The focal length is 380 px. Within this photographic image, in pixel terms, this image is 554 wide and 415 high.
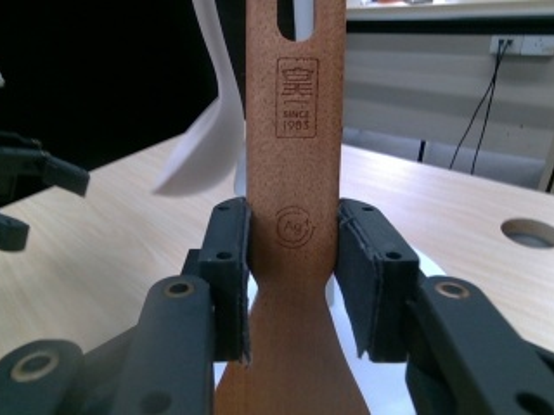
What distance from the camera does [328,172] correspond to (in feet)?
0.30

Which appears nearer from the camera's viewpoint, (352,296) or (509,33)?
(352,296)

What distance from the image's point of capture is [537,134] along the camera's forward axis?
124.1 cm

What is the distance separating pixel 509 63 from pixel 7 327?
1.42 meters

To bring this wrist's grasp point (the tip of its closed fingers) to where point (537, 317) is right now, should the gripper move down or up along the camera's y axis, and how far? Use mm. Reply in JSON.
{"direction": "down", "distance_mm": 71}

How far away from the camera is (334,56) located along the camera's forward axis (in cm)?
9.1

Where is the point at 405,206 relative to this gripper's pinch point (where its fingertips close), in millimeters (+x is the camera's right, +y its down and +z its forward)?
(136, -9, 302)

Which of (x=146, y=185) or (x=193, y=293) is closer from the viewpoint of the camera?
(x=193, y=293)

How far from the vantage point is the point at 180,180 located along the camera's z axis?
19.8cm

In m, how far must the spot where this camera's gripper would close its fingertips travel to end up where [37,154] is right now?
0.29

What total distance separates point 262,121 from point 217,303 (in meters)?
0.04

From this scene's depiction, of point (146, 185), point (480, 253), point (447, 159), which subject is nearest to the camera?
point (480, 253)

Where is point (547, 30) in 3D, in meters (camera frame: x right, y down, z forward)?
(0.581, -0.382, 0.833)

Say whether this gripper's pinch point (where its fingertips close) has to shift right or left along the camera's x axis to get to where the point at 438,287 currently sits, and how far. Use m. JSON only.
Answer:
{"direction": "right", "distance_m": 0.026}

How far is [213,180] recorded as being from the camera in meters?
0.21

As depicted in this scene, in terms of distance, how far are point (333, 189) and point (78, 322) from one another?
0.30 meters

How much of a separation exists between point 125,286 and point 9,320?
0.335 feet

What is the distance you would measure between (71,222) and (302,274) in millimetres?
446

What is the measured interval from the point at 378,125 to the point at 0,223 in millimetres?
1538

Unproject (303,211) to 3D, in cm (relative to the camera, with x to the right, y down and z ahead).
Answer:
(0.6, 0.1, 9.1)

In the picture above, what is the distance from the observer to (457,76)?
1.31 metres

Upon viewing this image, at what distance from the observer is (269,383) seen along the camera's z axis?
0.10 metres

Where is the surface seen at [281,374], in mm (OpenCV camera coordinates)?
(1, 43, 97)

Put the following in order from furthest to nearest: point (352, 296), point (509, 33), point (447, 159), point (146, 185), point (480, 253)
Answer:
point (447, 159) > point (509, 33) > point (146, 185) > point (480, 253) > point (352, 296)

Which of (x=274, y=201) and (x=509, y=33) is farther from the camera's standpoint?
(x=509, y=33)

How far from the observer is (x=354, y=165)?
1.678ft

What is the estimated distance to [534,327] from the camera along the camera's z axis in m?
0.27
